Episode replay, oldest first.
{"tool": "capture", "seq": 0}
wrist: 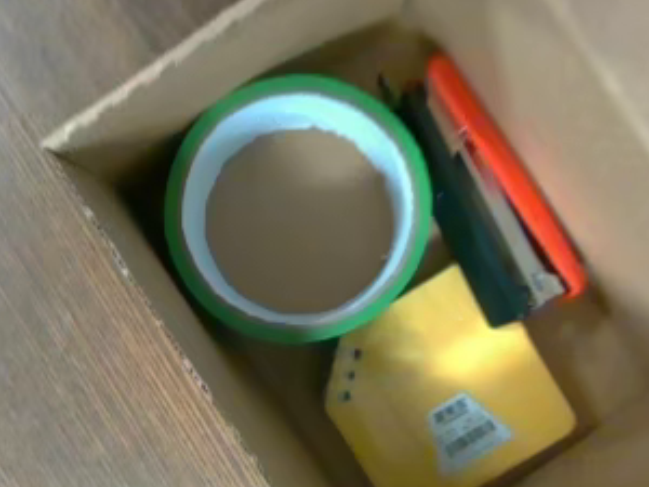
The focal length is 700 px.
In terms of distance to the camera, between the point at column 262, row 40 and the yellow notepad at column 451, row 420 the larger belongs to the yellow notepad at column 451, row 420.
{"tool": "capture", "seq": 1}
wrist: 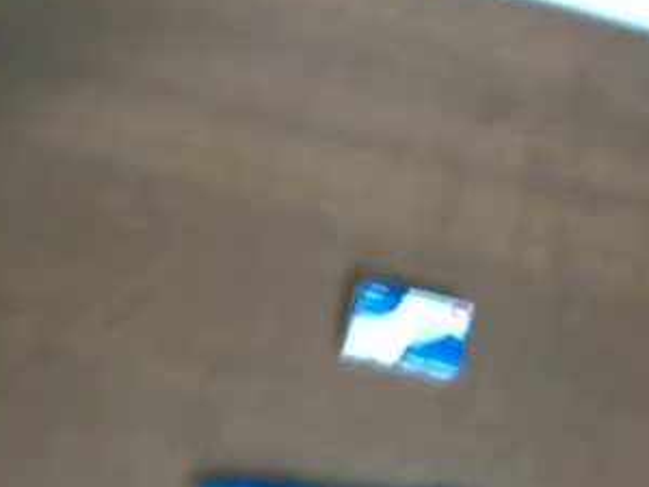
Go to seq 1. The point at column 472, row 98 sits 36.9 centimeters from the camera.
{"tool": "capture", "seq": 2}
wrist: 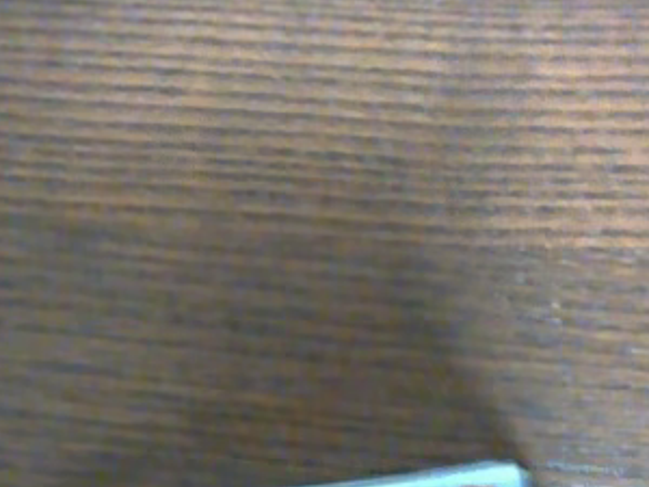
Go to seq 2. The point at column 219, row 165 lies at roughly 10.7 centimeters from the camera.
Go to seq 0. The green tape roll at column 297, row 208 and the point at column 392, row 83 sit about 6.3 centimeters from each other.
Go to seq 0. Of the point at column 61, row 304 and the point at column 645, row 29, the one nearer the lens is the point at column 645, row 29.
